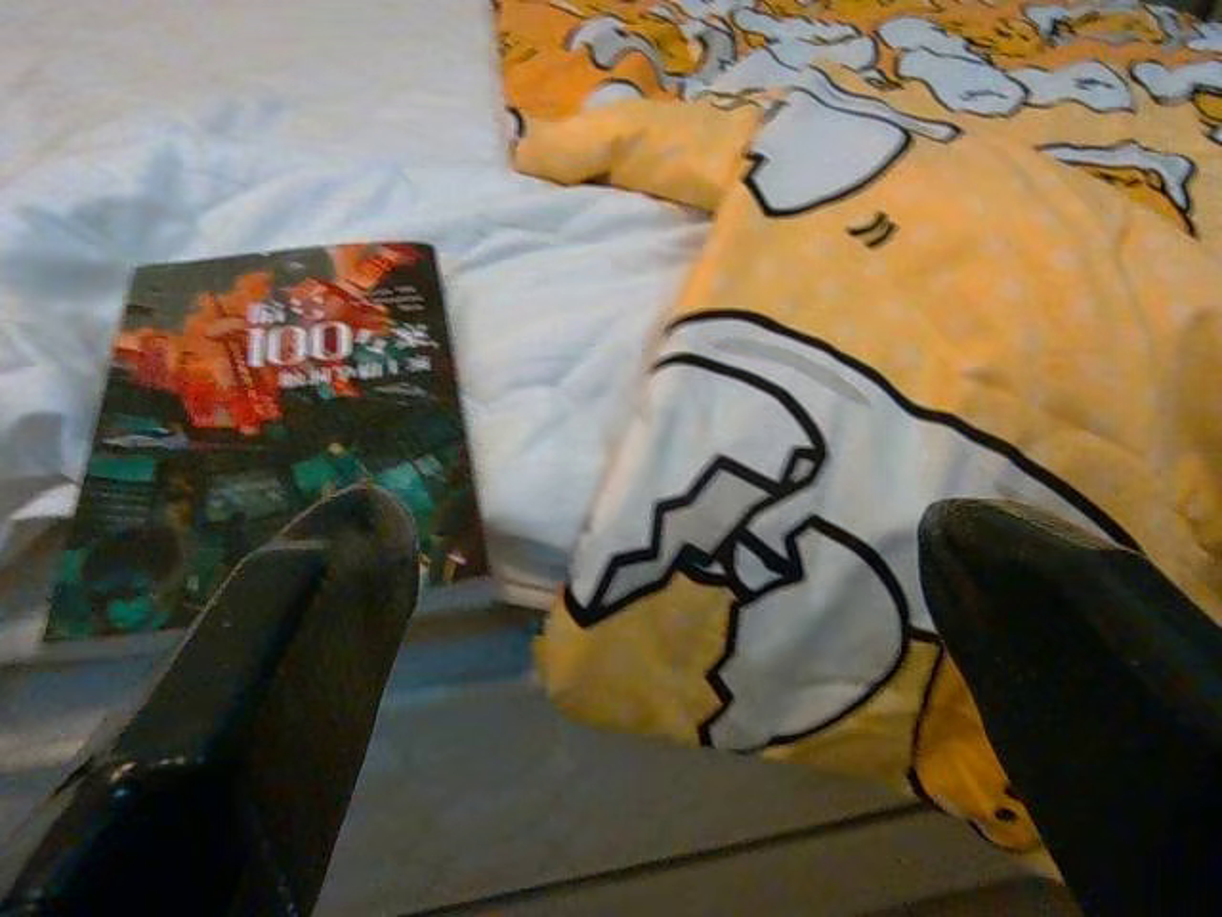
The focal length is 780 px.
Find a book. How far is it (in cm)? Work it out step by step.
Pixel: (277, 381)
Edge pixels: (93, 453), (461, 419)
Size in pixels = sqrt((461 - 93)**2 + (453 - 419)**2) = 370 px
Actual size ~ 14.0 cm
Depth = focal length * actual size / size in pixels = 780 * 14.0 / 370 = 29.5 cm
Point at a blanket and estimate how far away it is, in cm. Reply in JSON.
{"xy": [951, 295], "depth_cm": 35.5}
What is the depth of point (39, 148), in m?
0.49
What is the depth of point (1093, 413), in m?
0.33
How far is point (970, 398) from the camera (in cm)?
33.7
